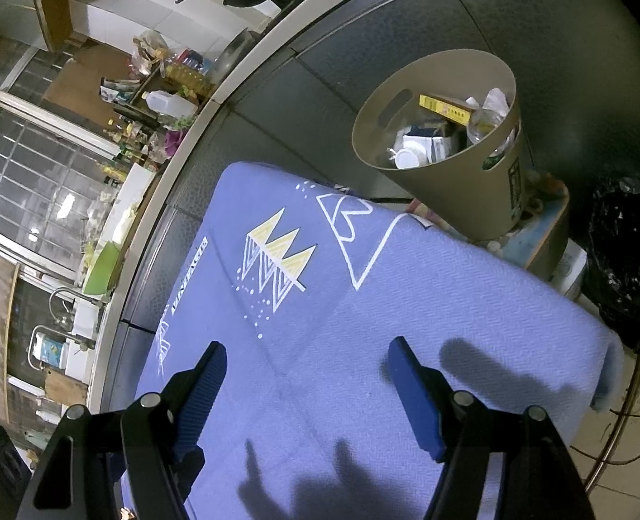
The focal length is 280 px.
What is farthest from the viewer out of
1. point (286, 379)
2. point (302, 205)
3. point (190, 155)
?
point (190, 155)

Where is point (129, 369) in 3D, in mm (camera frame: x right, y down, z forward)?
(-608, 344, 686)

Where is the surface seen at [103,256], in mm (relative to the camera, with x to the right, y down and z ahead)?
(-816, -25, 820)

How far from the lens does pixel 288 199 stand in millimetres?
293

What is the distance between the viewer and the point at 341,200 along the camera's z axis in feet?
0.72

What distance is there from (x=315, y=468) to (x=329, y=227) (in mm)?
187

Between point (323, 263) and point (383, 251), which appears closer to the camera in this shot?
point (383, 251)

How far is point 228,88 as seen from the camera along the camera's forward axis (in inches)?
25.84

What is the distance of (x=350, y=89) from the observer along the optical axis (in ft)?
1.75

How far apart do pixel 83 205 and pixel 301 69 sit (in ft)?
4.02

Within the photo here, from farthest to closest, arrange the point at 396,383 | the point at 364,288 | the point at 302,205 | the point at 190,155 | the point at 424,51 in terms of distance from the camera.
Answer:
the point at 190,155 → the point at 424,51 → the point at 302,205 → the point at 364,288 → the point at 396,383

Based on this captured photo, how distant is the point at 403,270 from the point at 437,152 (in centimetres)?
13.8

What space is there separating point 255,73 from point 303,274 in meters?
0.61

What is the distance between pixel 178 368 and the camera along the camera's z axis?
0.37 metres

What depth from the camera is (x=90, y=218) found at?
950 millimetres

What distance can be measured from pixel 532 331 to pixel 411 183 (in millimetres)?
187

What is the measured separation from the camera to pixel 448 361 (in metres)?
0.13

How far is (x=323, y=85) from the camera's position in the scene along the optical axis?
551mm

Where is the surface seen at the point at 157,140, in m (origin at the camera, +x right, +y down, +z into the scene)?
(-0.621, -0.474, 0.875)

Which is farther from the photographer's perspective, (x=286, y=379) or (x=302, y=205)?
(x=302, y=205)

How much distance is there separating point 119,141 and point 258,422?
1408 mm

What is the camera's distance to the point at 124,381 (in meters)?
0.68

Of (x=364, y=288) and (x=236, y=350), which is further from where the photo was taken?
(x=236, y=350)
